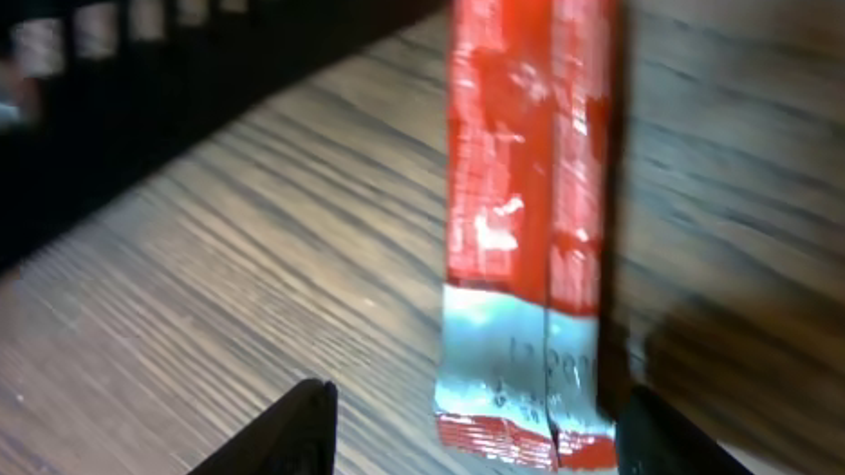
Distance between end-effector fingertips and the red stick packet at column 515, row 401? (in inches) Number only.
0.3
